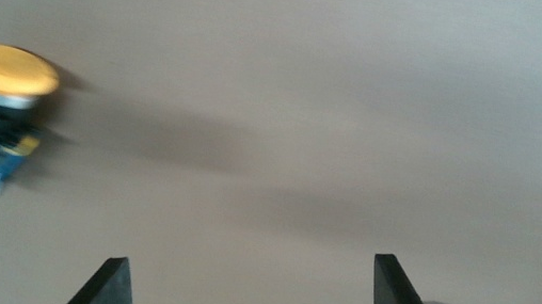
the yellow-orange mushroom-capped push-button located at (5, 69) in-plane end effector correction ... 12.3 cm to the left / 7.8 cm up
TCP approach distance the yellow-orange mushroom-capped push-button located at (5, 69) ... 4.1 cm
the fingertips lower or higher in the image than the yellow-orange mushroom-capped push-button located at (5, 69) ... lower
